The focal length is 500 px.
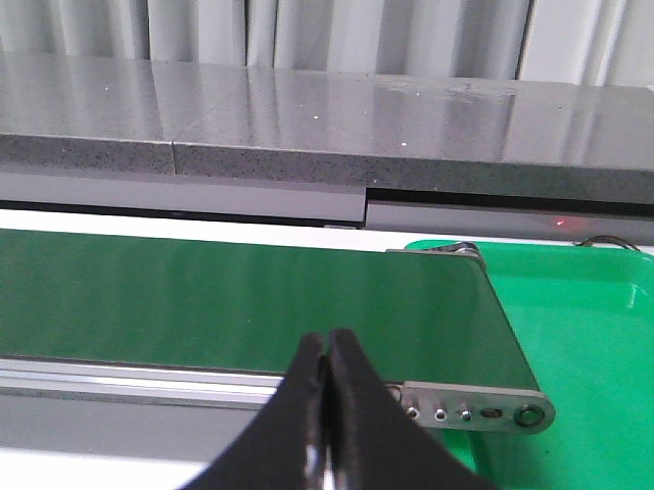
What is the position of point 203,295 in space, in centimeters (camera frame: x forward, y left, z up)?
(34.0, 8.1, -4.2)

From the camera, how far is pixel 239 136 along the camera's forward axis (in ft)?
1.96

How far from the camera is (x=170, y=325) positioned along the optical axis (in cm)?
30.9

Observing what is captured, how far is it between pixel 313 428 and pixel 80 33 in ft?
4.12

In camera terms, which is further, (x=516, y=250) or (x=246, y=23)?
(x=246, y=23)

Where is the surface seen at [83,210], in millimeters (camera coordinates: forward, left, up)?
(614, 291, 27)

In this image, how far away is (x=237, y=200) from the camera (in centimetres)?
59.9

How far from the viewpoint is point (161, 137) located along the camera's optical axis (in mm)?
576

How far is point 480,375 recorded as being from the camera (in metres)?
0.28

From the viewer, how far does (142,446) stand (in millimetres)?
308

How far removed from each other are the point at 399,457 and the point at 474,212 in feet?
1.81

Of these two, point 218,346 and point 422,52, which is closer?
point 218,346

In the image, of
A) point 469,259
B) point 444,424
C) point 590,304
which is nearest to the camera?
point 444,424

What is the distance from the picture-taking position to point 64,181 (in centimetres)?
59.5

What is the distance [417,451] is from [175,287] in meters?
0.30

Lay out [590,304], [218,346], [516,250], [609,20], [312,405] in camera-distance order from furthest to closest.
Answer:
[609,20] > [516,250] > [590,304] > [218,346] > [312,405]

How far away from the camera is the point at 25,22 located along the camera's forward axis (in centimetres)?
111.7

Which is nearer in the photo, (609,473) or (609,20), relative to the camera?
(609,473)

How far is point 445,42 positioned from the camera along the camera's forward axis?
1.07 metres

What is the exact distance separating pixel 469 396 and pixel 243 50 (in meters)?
1.02

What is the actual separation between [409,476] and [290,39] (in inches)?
44.50

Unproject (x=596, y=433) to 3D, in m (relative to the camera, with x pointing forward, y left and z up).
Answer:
(0.329, -0.177, -0.130)
